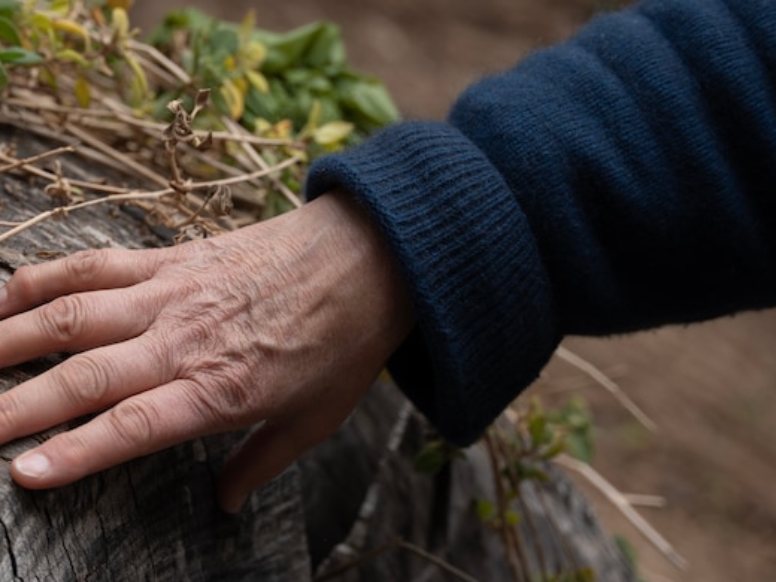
The length of the ribbed knit cuff @ [452, 269] is about 11.0 centimeters.
